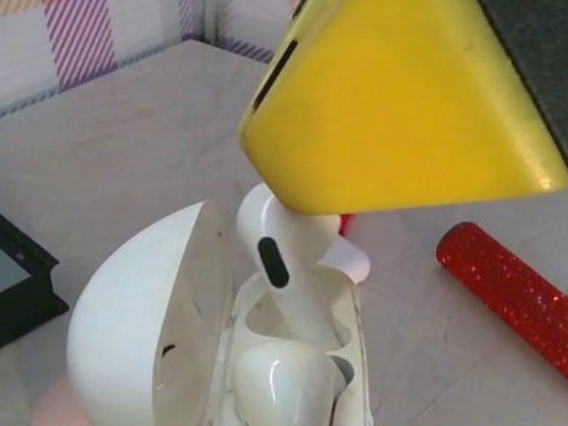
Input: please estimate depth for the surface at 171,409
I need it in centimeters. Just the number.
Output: 6.1
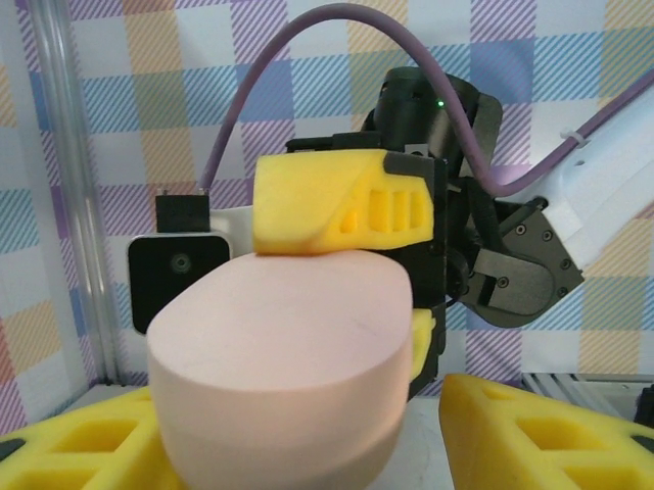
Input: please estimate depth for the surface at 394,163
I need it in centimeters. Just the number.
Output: 10.2
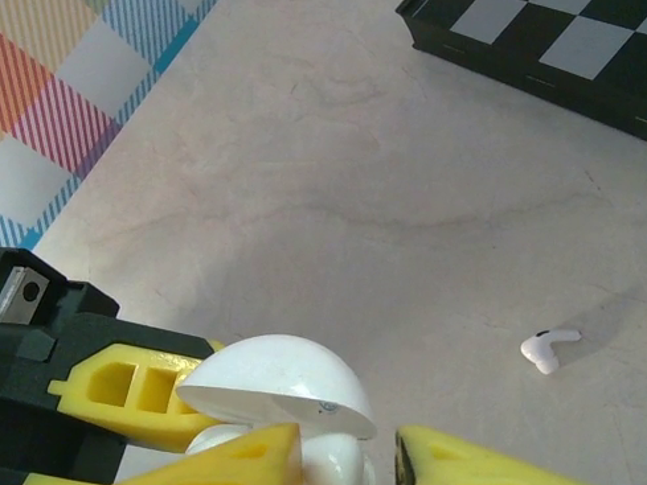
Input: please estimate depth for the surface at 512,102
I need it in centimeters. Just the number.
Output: 38.0
